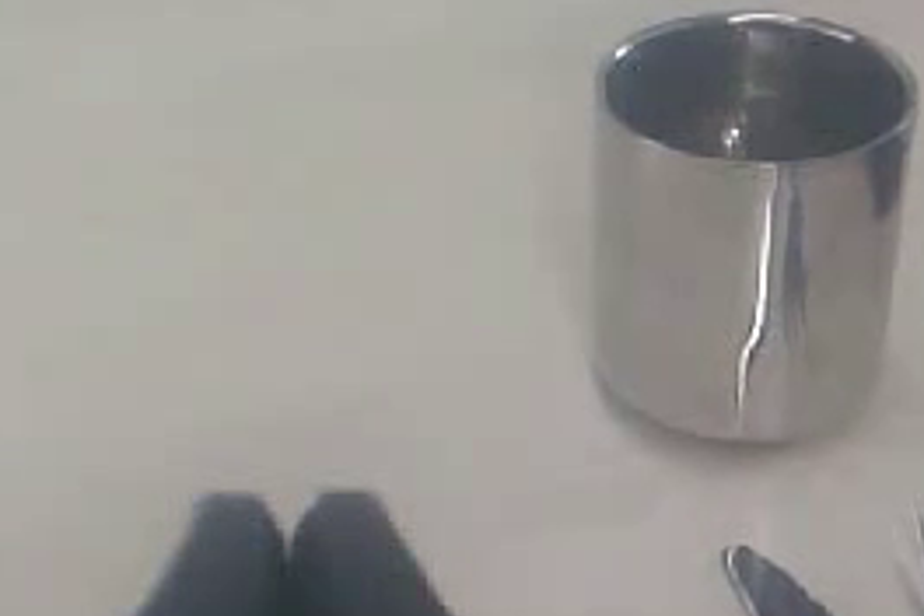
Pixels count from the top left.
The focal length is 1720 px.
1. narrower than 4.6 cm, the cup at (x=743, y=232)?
no
